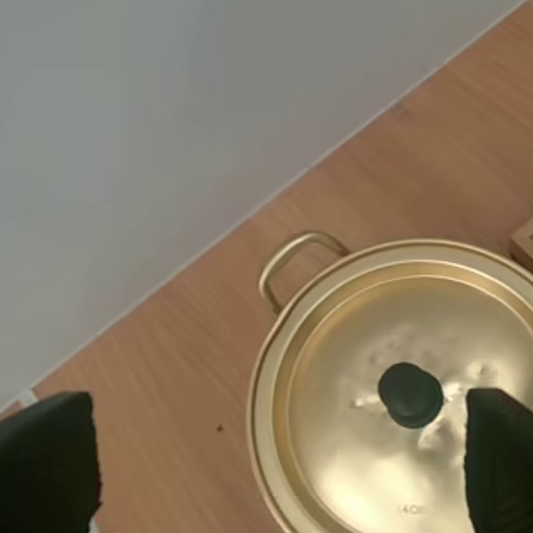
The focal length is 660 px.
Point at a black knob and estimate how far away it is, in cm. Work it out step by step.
Pixel: (413, 396)
Edges: (390, 413), (429, 374)
Size in pixels = √((429 - 390)² + (413 - 374)²) = 55 px
True size ≈ 2.5 cm
Distance = focal length × true size / size in pixels = 660 × 2.5 / 55 = 30.0 cm
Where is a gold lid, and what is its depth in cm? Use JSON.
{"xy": [361, 488], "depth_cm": 30.8}
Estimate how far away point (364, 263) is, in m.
0.352
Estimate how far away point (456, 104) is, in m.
0.468
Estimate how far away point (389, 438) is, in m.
0.310
